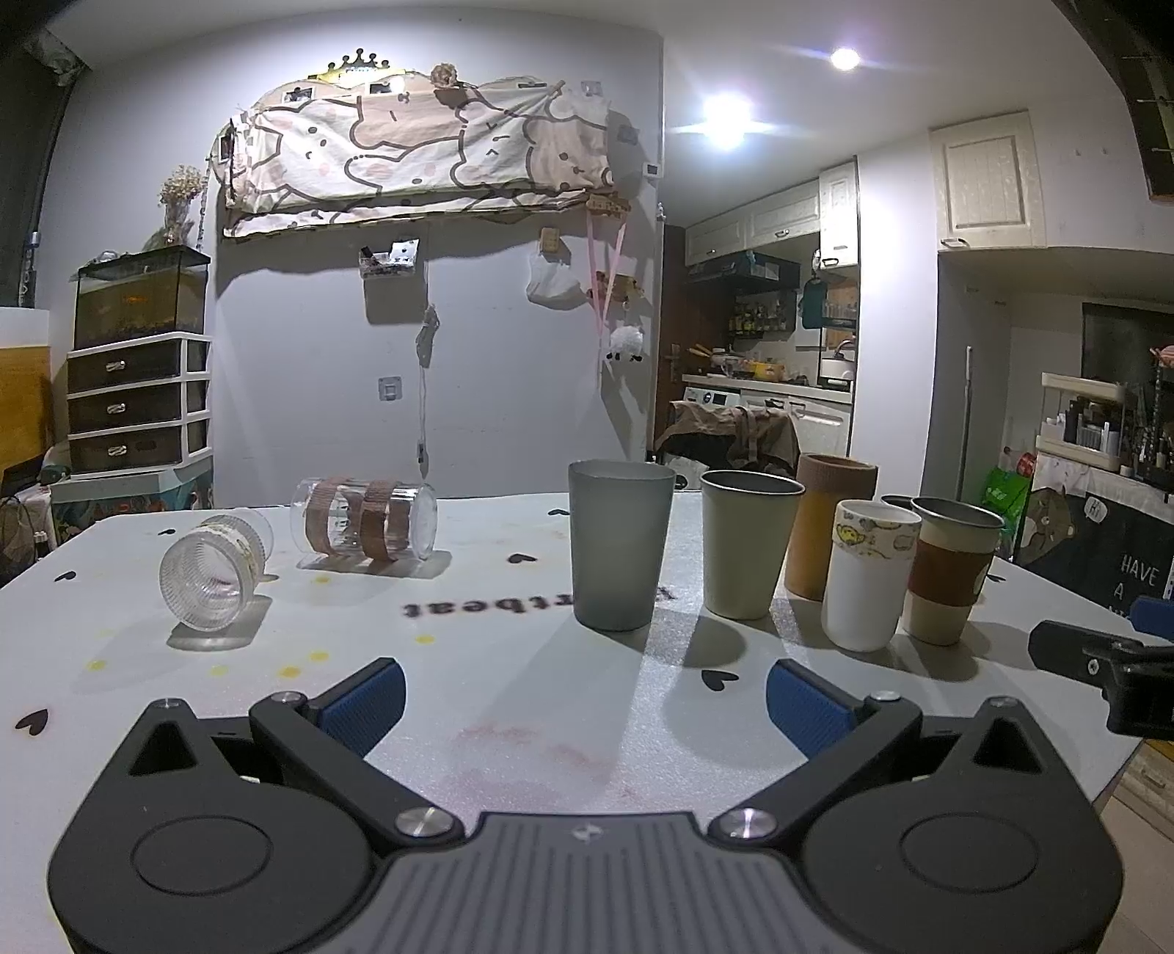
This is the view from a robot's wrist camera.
Operator: I'm trying to figure out if the white table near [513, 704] or the grey cup near [619, 542] is closer to the camera. Which?
Robot: white table
Operator: How far should the jaws open to grab the beige cup near [747, 542] (cm)? Roughly is fine. Number only.
Robot: 6
Operator: Checking: how far is the brown-sleeved cup near [949, 569] from my camera right now (cm)? Roughly is fine. Number only.
Robot: 34
